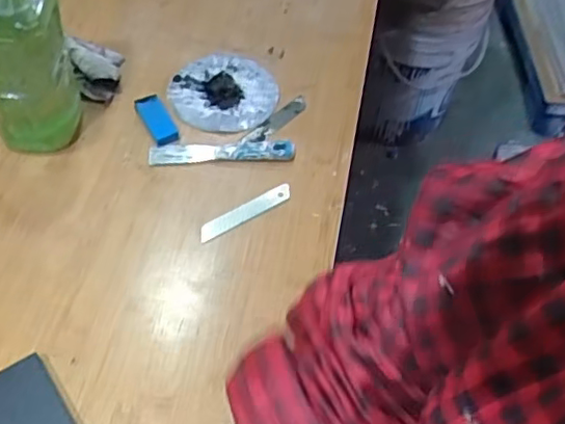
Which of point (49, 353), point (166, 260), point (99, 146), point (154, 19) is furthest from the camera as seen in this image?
point (154, 19)

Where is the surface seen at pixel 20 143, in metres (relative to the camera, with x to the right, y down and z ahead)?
(-0.251, -0.065, 0.612)

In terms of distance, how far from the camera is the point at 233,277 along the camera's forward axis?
0.56m

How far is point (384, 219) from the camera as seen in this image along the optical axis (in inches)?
63.11

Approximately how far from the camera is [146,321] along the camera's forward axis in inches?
20.77

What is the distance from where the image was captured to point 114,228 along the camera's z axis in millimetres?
581

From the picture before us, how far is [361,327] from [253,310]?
200 mm

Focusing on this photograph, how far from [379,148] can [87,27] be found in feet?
3.57

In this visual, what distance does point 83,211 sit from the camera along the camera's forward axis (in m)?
0.59

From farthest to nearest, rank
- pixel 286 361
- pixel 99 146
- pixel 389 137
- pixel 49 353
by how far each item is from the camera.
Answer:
1. pixel 389 137
2. pixel 99 146
3. pixel 49 353
4. pixel 286 361

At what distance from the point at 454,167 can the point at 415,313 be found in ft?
0.26

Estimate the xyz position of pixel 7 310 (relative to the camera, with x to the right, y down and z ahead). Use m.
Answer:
(-0.222, 0.079, 0.517)

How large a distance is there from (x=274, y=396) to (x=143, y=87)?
0.44 m

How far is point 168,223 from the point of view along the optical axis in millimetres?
592

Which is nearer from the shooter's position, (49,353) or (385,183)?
(49,353)

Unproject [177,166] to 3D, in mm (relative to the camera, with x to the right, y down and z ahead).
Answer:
(-102, -44, 627)

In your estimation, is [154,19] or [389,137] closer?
[154,19]

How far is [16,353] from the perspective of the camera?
0.49 meters

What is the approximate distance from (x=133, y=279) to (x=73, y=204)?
0.10 meters

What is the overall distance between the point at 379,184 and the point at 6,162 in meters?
1.14

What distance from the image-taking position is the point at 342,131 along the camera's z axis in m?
0.67

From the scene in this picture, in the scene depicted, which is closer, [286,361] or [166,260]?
[286,361]

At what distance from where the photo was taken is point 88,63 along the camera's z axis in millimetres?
672
